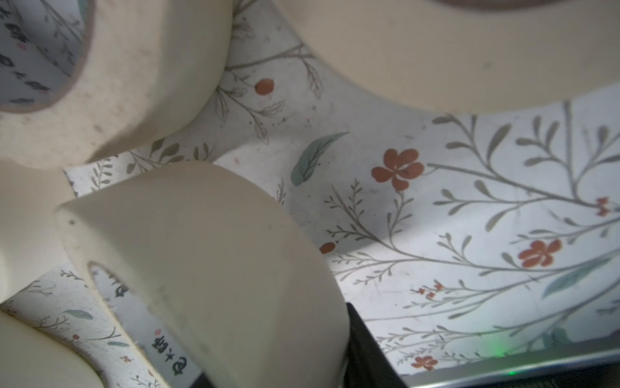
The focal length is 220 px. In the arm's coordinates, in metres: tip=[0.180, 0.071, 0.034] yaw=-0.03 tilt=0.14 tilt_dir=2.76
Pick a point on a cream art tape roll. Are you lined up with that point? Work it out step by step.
Cream art tape roll: pixel (80, 112)
Spot straight below the gripper: (310, 262)
Error right in the image: about -0.069 m
Error up in the image: about 0.078 m
Image right, in the arm's axes = (cos(yaw), sin(yaw)) = (cos(-0.03), sin(-0.03)) = (1.000, -0.030)
Image up, in the arm's axes = (-sin(yaw), cos(yaw)) = (0.030, 1.000)
Move = error right * image right + error up * image up = -0.069 * (1.000, -0.030) + 0.078 * (0.030, 1.000) = (-0.067, 0.080) m
Goal = tip + move = (0.180, 0.071) + (-0.067, 0.080) = (0.113, 0.151) m
Length of the move = sqrt((-0.067)^2 + 0.080^2) = 0.104 m
Lined up (within 0.02 m)? 0.104 >= 0.02, so no
